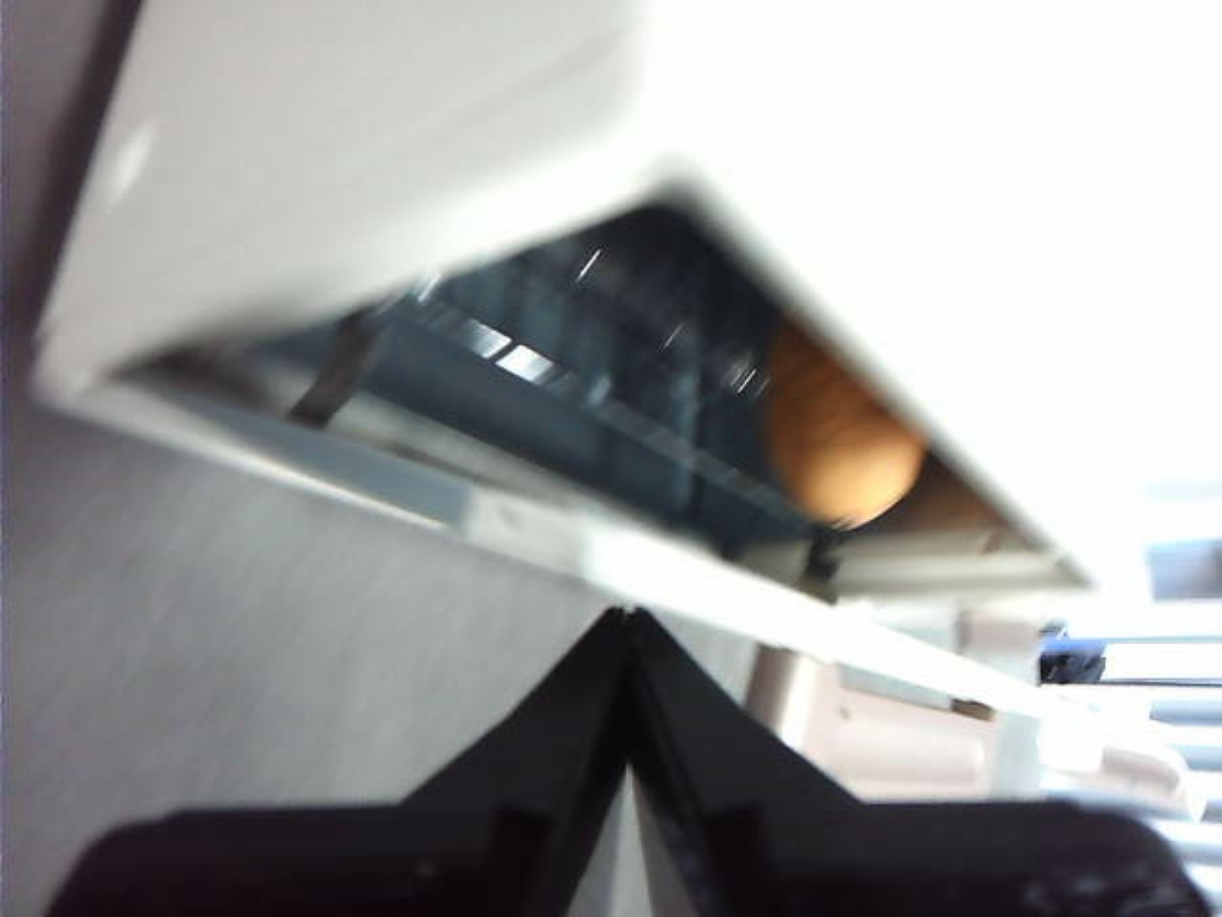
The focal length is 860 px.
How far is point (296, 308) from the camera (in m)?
0.160
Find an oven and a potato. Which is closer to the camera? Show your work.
Oven: at (342, 174), depth ≈ 13.2 cm
Potato: at (833, 430), depth ≈ 29.1 cm
Depths: 13.2 < 29.1
Closer: oven
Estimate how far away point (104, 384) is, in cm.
19.8
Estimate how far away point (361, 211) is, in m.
0.129
